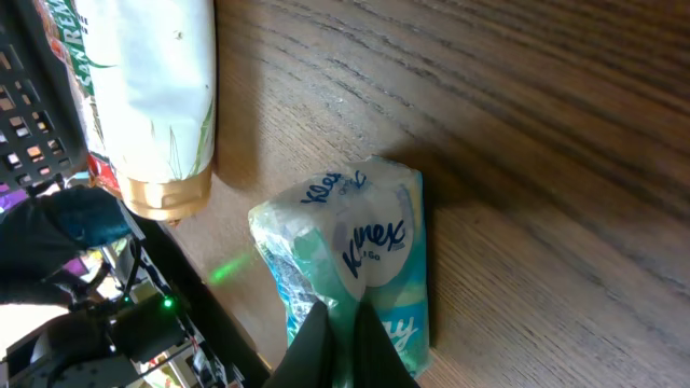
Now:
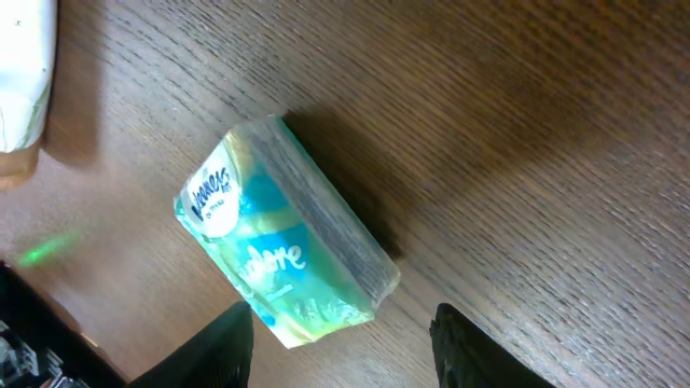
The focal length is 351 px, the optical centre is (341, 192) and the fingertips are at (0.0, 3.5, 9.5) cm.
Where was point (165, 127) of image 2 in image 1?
[328, 130]
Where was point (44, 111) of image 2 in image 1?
[212, 132]
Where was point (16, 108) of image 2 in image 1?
[185, 131]
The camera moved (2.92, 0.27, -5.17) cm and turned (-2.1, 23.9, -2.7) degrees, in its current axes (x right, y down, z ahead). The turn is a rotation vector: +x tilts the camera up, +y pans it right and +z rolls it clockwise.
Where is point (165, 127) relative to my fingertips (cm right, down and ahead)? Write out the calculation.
Same point in image 1: (328, 130)
Lens distortion: small
Corrected for the turn = (328, 130) rotated by (2.1, -23.9, 2.7) degrees = (173, 104)
Disparity in y = 104 − 127 = -23 px
Pixels from centre = 104 − 192 = -88 px
Depth = (focal length × move down − pixels from centre × move ahead) ÷ disparity = (351 × 0.27 − (-88) × (-5.17)) ÷ (-23) = (94.77 − 454.96) ÷ (-23) = -360.19 ÷ (-23) = 15.7 cm
Right of the camera = (x − centre x) × depth ÷ focal length = (165 − 341) × 15.7 ÷ 351 = -7.9 cm
Down from the camera = (y − centre y) × depth ÷ focal length = (127 − 192) × 15.7 ÷ 351 = -2.9 cm
From the fingertips = (right, down, depth) − fingertips = (-7.9, -2.9, 15.7) − (0.0, 3.5, 9.5) = (-7.9, -6.4, 6.2) cm
Between the fingers? no
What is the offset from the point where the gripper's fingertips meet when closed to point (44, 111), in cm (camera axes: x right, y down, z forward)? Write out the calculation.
Same point in image 1: (212, 132)
Lens distortion: small
Corrected for the turn = (212, 132) rotated by (2.1, -23.9, 2.7) degrees = (4, 86)
Disparity in x = 4 − 44 = -40 px
Pixels from centre = 4 − 341 = -337 px
Depth = (focal length × move right − pixels from centre × move ahead) ÷ disparity = (351 × 2.92 − (-337) × (-5.17)) ÷ (-40) = (1024.92 − 1742.29) ÷ (-40) = -717.37 ÷ (-40) = 17.9 cm
Right of the camera ≈ -15.3 cm
Down from the camera ≈ -4.2 cm
From the fingertips = (right, down, depth) − fingertips = (-15.3, -4.2, 17.9) − (0.0, 3.5, 9.5) = (-15.3, -7.7, 8.4) cm
Between the fingers? no
